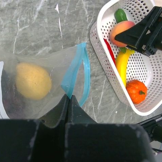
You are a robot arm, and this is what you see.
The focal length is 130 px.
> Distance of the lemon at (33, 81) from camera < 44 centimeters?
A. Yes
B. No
A.
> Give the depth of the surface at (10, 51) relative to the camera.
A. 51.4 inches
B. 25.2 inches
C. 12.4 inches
C.
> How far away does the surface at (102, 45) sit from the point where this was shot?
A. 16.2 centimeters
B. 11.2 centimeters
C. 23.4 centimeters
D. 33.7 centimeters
D.
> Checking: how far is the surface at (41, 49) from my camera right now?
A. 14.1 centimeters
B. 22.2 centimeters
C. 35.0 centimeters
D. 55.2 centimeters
C.
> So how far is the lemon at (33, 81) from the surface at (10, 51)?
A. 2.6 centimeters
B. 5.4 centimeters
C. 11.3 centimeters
C.
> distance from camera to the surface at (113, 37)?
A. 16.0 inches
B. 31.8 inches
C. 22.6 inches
A.
